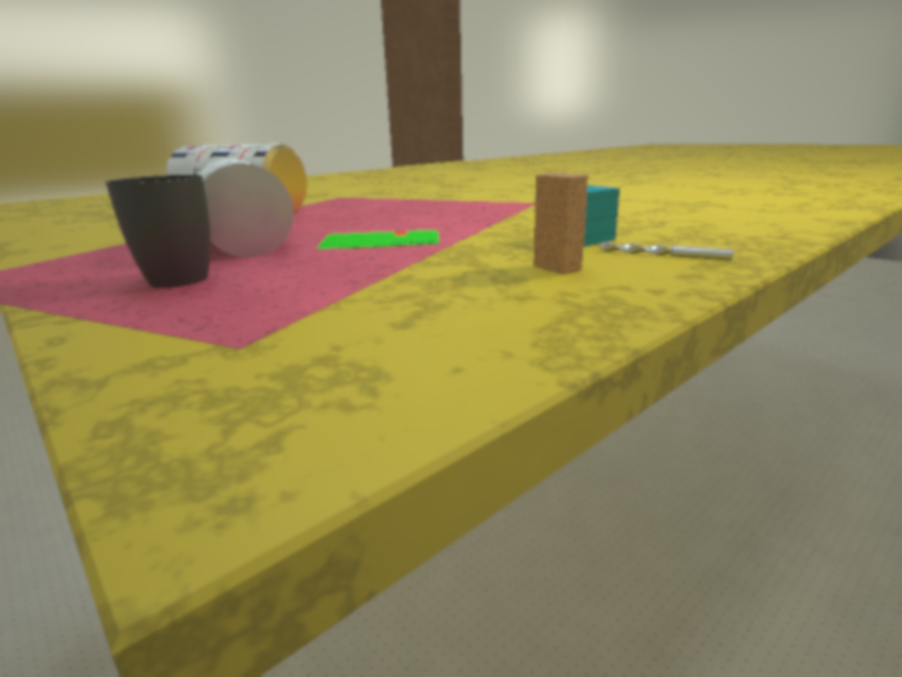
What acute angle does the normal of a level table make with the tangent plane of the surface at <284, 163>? 0 deg.
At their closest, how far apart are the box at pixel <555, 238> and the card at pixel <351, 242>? 88 millimetres.
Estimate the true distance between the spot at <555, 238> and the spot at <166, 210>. 202 millimetres.
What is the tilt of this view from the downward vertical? 68 deg.
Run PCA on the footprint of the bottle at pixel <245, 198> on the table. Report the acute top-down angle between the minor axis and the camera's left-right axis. 26 deg.
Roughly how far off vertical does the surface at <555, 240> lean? 0 deg.
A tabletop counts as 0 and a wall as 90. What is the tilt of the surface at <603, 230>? 90 deg.
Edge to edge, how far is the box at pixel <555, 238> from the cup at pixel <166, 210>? 180 millimetres.
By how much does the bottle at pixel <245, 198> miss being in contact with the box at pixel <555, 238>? 163 millimetres.
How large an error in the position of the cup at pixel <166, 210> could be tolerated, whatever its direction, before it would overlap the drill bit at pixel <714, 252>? 233 millimetres.
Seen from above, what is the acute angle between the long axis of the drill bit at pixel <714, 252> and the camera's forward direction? 63 deg.
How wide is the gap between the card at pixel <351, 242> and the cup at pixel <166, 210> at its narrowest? 77 millimetres.
